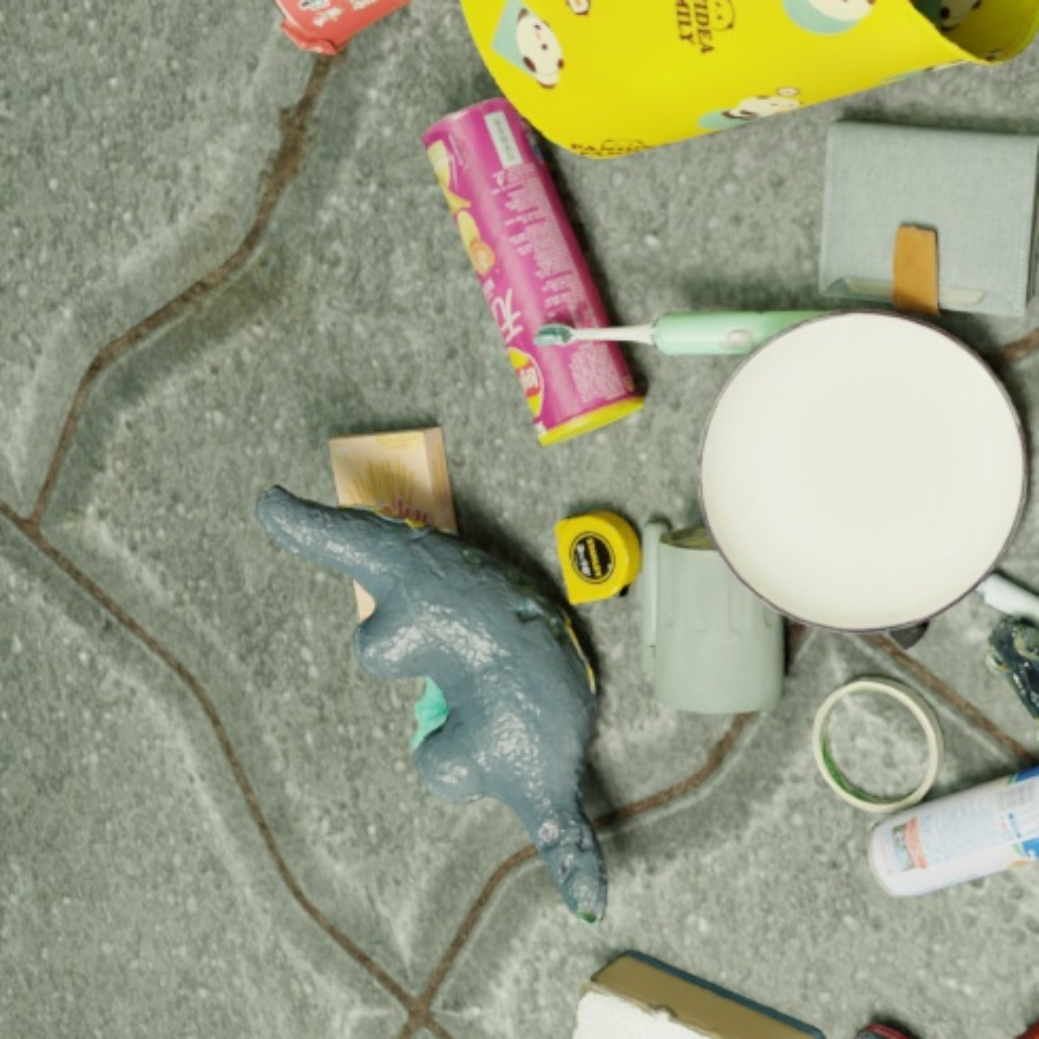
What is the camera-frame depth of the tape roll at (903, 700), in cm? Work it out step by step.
Opposite edges: (875, 675), (875, 815)
Physical size parallel to the image plane: about 8.8 cm
Size in pixels = 815 - 675 = 140 px
Focal length: about 1940 px
Depth = focal length * physical size / size in pixels = 1940 * 8.8 / 140 = 121.9 cm
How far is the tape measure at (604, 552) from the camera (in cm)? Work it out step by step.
Opposite edges: (598, 511), (598, 601)
Physical size parallel to the image plane: about 6.0 cm
Size in pixels = 601 - 511 = 90 px
Depth = focal length * physical size / size in pixels = 1940 * 6.0 / 90 = 129.3 cm
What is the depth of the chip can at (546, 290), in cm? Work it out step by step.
Opposite edges: (467, 107), (596, 430)
Physical size parallel to the image plane: about 22.1 cm
Size in pixels = sqrt((596 - 467)^2 + (430 - 107)^2) = 348 px
Depth = focal length * physical size / size in pixels = 1940 * 22.1 / 348 = 123.2 cm
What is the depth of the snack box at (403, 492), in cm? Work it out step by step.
Opposite edges: (337, 437), (367, 618)
Physical size parallel to the image plane: about 12.9 cm
Size in pixels = sqrt((367 - 337)^2 + (618 - 437)^2) = 183 px
Depth = focal length * physical size / size in pixels = 1940 * 12.9 / 183 = 136.8 cm
